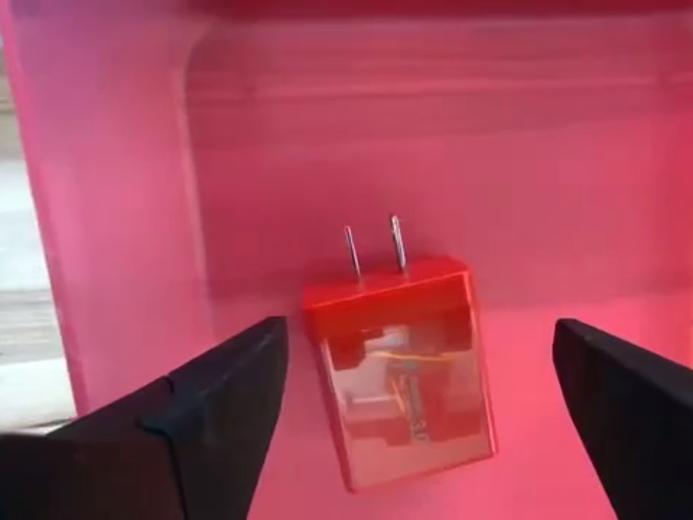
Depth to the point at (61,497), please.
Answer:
I'd say 0.042 m.
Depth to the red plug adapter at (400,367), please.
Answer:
I'd say 0.124 m.
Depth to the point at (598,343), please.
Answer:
I'd say 0.086 m.
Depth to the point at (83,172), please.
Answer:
I'd say 0.136 m.
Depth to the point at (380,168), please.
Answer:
I'd say 0.143 m.
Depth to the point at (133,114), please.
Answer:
I'd say 0.135 m.
